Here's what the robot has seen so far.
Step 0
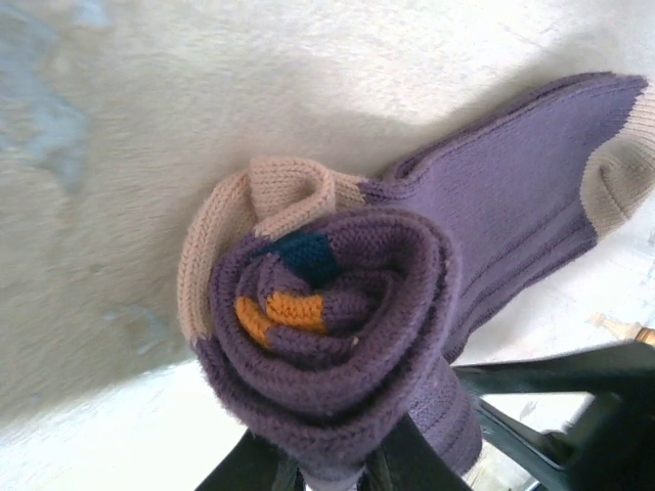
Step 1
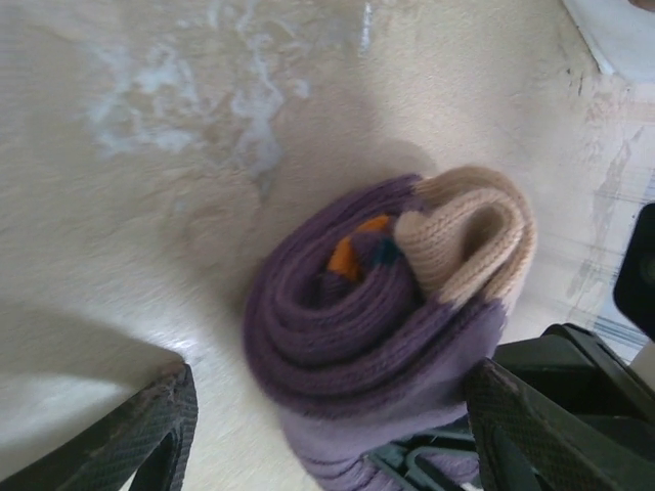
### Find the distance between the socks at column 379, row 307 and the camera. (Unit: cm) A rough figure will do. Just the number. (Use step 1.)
8

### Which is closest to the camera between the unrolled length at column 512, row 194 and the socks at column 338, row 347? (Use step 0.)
socks

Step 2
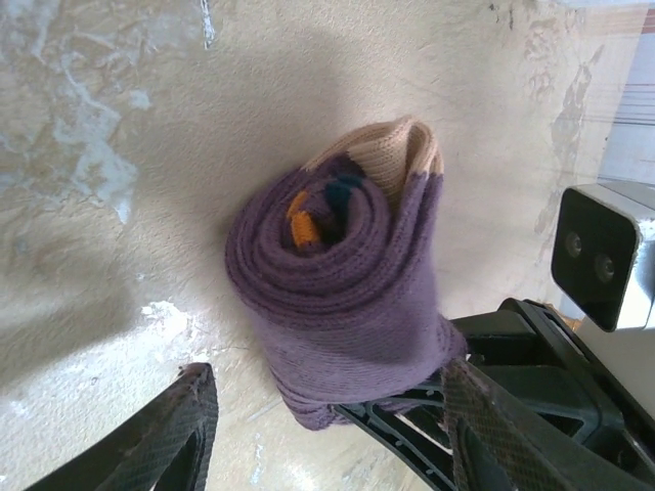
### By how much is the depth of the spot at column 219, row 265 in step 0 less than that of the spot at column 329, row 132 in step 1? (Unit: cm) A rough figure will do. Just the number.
3

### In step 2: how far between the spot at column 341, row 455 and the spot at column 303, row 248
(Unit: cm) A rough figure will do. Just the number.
15

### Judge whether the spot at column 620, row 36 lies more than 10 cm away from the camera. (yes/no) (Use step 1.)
yes

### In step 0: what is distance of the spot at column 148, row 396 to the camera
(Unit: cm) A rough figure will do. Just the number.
9

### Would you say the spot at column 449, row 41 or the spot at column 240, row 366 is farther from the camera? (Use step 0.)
spot at column 449, row 41

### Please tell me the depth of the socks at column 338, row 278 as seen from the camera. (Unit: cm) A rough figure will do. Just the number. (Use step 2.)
10

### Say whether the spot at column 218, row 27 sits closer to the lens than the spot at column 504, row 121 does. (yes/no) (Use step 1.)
yes

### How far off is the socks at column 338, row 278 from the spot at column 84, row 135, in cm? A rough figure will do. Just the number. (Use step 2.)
6

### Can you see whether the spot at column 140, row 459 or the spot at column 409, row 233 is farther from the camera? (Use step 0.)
spot at column 140, row 459

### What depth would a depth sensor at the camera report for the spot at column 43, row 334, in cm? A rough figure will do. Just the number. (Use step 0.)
7

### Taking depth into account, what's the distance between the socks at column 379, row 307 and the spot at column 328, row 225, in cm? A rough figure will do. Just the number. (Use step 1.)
3

